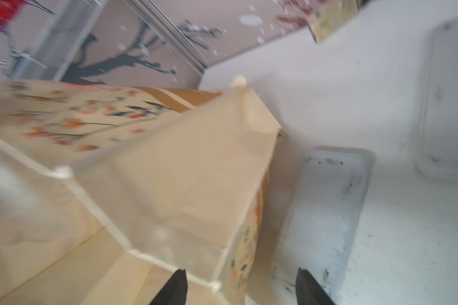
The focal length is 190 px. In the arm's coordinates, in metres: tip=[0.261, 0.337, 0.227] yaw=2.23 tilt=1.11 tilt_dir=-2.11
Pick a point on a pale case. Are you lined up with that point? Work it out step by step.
Pale case: at (324, 214)
Spot straight below the gripper: (337, 286)
Gap right in the image ≈ 0.003 m
Gap up in the image ≈ 0.079 m
Image right, in the arm's axes = (cos(yaw), sin(yaw)) = (cos(2.23), sin(2.23)) = (-0.612, 0.790)
Image up, in the arm's axes = (-sin(yaw), cos(yaw)) = (-0.790, -0.612)
Move = gap right · image right + gap up · image up = 0.003 · (-0.612, 0.790) + 0.079 · (-0.790, -0.612) = (-0.064, -0.046) m
Goal = tip + move = (0.261, 0.337) + (-0.064, -0.046) = (0.197, 0.291) m
Length of the move = √((-0.064)² + (-0.046)²) = 0.079 m
Lined up (within 0.02 m)? 0.079 ≥ 0.02, so no
